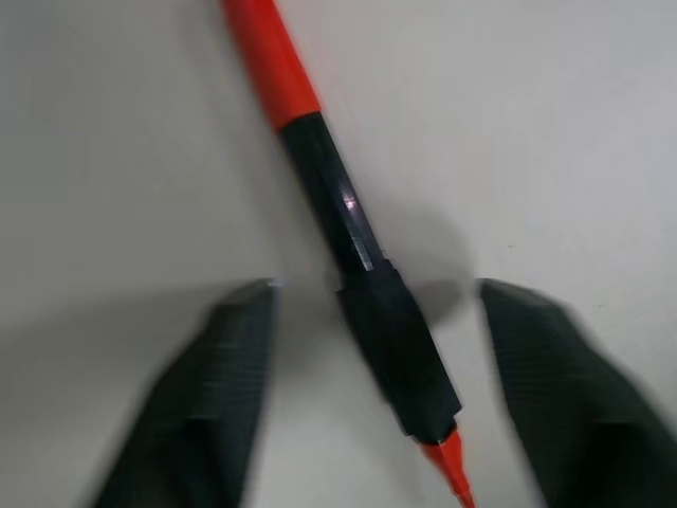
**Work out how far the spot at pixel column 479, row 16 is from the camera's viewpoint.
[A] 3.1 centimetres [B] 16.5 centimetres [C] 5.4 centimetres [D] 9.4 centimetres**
D

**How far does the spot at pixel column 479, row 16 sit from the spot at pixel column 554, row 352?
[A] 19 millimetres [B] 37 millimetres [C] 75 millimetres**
C

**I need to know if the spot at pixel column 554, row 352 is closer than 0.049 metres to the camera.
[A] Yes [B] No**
B

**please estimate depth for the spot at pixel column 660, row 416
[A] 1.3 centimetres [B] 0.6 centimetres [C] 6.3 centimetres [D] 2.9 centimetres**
C

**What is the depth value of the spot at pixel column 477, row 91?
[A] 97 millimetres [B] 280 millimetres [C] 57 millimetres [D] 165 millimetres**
A

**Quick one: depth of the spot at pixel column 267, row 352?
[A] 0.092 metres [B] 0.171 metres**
A

